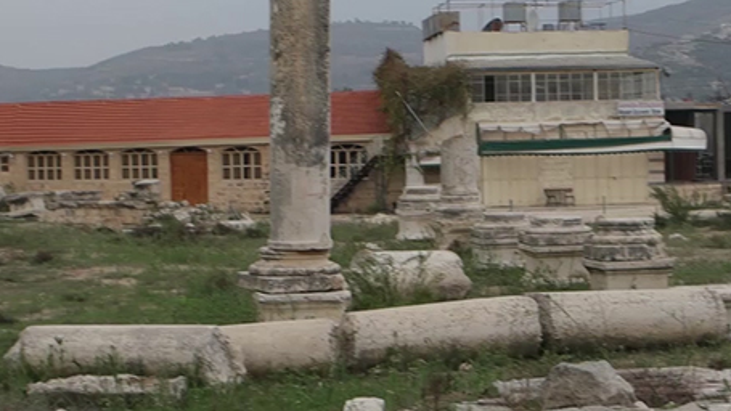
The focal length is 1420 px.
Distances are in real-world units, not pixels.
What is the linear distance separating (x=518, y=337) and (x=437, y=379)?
2.38m

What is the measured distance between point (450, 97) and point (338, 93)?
452cm

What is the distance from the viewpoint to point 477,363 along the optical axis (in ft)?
34.9

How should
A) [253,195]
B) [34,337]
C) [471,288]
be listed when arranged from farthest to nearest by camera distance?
[253,195]
[471,288]
[34,337]

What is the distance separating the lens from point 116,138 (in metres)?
39.4

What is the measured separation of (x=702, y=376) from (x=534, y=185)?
29385mm

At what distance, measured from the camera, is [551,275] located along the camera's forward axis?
1673 centimetres

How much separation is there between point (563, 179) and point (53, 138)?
1436 cm

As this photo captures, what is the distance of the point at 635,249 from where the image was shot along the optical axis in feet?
47.7

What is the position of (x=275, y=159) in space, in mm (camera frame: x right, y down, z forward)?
(-764, -389, 12001)

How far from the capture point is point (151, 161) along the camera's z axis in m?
39.0

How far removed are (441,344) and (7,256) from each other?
36.6ft

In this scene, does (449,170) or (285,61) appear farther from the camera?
(449,170)

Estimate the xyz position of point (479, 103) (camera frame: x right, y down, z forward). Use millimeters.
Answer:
(3260, -2924, 40585)

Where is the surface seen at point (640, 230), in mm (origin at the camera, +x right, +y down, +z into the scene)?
(2877, 257, 14975)

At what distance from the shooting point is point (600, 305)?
1128 cm

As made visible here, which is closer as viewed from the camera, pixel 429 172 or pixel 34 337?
pixel 34 337

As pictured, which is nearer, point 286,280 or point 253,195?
point 286,280

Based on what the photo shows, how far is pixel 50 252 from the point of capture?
20426 millimetres

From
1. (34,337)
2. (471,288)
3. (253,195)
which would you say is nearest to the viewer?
(34,337)

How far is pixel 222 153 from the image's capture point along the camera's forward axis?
3875cm

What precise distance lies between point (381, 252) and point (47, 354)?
5918 mm

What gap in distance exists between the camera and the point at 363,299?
43.0ft
